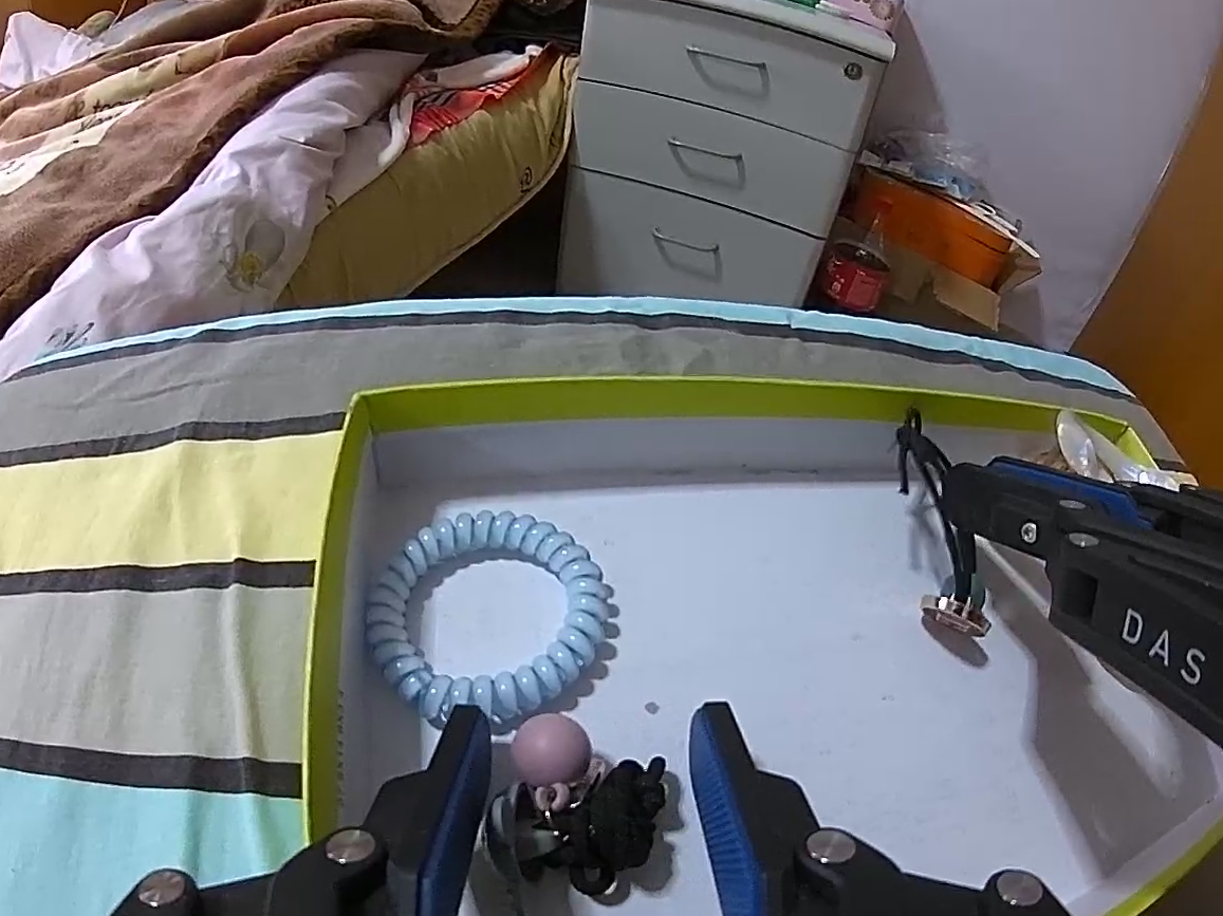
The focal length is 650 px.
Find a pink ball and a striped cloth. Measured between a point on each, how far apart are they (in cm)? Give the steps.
Pink ball: at (552, 750), depth ≈ 11.1 cm
Striped cloth: at (81, 697), depth ≈ 12.2 cm
Gap across the image ≈ 11.9 cm
Depth gap = 12.2 − 11.1 = 1.1 cm
Total distance = √(gap across the image² + depth gap²) = √(11.9² + 1.1²) = 12.0 cm
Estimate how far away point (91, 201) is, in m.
0.385
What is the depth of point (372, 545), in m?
0.147
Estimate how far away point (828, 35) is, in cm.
54.7
